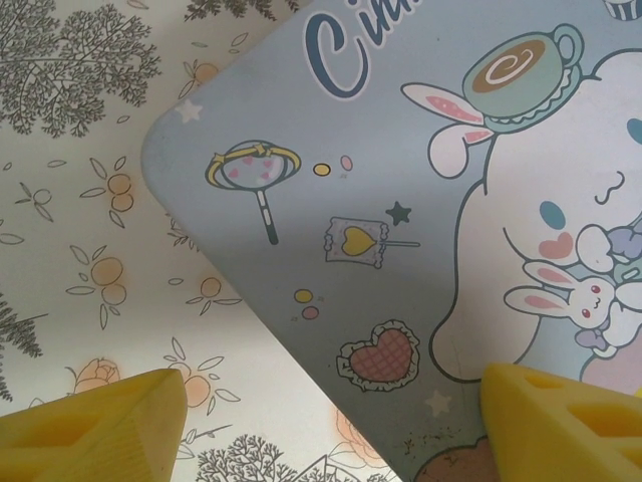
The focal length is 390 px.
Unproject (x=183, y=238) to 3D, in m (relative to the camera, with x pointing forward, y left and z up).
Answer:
(0.165, 0.060, 0.001)

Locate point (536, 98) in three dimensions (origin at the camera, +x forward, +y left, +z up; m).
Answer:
(0.104, -0.057, 0.038)

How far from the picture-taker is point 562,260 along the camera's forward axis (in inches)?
3.92

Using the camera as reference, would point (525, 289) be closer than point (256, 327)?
Yes

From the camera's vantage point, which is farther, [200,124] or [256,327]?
[256,327]

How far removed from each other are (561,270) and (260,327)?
11.2cm

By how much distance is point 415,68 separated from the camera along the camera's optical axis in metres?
0.101

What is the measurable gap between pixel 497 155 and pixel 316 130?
47 mm

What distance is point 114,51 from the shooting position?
0.171 metres

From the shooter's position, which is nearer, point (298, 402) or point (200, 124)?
point (200, 124)

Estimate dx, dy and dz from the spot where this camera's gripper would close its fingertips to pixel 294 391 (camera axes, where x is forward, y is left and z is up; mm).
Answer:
(68, 14, -27)

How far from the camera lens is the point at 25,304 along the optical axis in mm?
157

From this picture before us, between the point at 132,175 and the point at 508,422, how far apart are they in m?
0.162

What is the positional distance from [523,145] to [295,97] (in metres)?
0.061

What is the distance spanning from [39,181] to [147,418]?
0.135 metres

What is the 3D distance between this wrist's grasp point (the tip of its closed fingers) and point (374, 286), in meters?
0.026

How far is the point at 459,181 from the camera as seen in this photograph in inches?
3.91

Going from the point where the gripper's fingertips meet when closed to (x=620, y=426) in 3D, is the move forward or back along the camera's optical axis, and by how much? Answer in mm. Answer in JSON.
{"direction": "back", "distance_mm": 25}

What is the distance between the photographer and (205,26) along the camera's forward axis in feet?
0.577

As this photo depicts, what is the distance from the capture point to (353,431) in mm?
161

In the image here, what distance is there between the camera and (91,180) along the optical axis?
164mm

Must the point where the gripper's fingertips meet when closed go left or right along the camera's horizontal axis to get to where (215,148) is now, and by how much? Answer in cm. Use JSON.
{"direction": "left", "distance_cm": 2.9}

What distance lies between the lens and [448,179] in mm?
99

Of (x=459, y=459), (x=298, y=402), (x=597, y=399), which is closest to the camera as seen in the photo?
(x=597, y=399)

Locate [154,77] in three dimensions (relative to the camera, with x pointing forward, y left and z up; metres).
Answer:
(0.172, 0.075, 0.072)

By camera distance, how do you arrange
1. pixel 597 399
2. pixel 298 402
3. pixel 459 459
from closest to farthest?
pixel 597 399
pixel 459 459
pixel 298 402

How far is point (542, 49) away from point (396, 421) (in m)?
0.105
